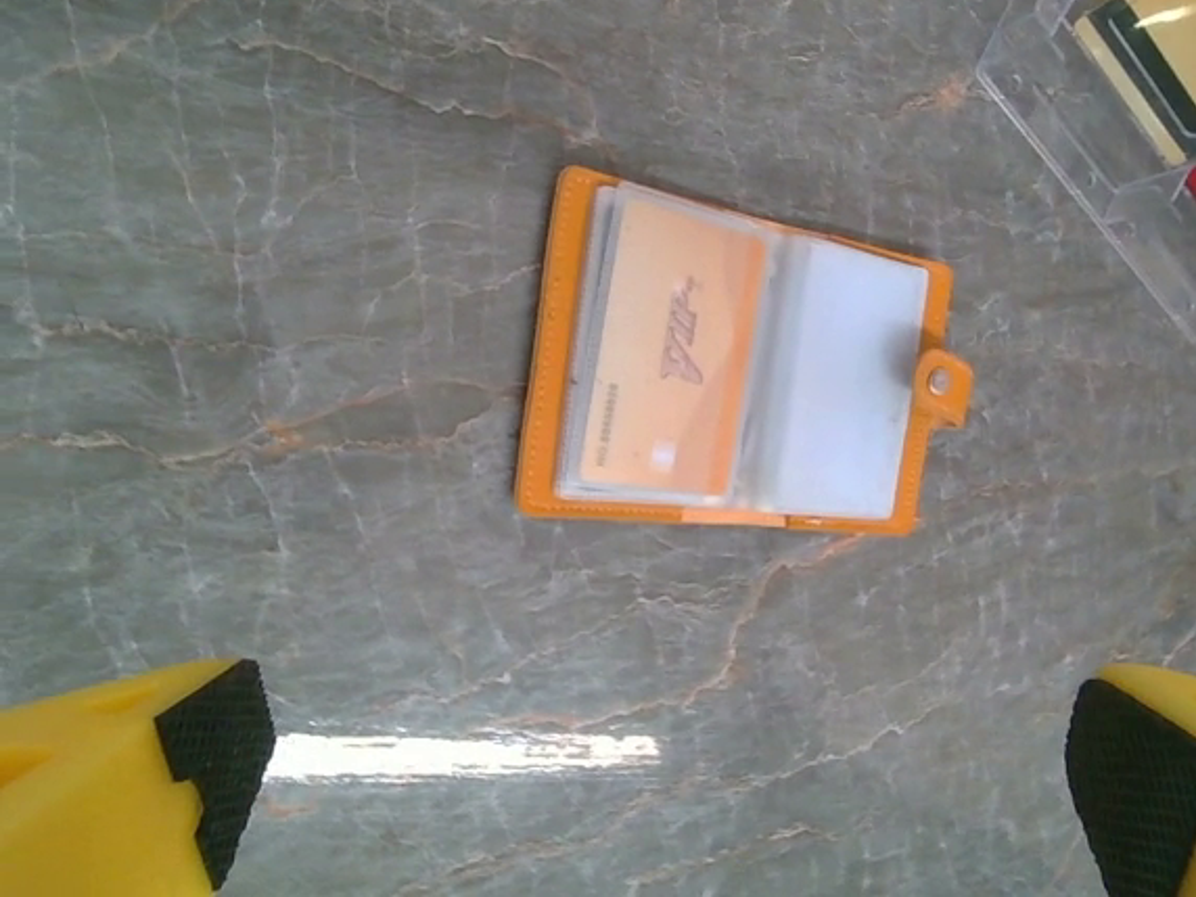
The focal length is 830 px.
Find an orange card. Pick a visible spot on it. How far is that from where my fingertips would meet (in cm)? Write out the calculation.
Where the fingertips would meet: at (669, 701), depth ≈ 9.4 cm
Orange card: at (670, 364), depth ≈ 25.8 cm
Forward = object depth − fingertip depth = 25.8 − 9.4 = 16.4 cm
Right of the fingertips ≈ 0.2 cm
Down from the fingertips ≈ -4.5 cm
Distance = √(forward² + right² + down²) = √(16.4² + 0.2² + (-4.5)²) = 17.0 cm
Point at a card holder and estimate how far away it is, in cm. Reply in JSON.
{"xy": [734, 379], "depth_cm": 26.9}
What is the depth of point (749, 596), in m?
0.292
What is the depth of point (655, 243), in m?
0.252
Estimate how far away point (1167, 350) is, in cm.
40.2
